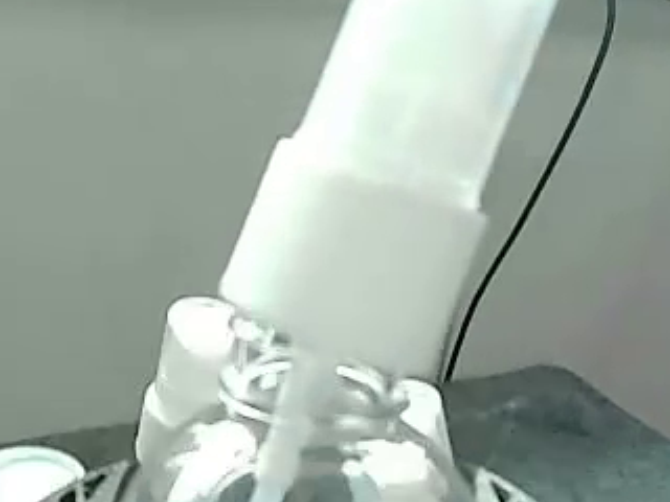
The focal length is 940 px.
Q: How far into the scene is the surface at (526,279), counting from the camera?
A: 22.5 inches.
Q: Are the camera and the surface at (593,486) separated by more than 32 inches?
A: No.
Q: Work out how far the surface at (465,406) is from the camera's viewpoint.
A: 20.9 inches.
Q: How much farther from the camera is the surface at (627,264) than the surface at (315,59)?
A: 5.9 inches.
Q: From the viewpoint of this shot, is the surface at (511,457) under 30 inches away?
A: Yes.
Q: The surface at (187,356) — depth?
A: 8.2 inches.
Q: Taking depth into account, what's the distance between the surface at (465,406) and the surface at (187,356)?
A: 13.6 inches.
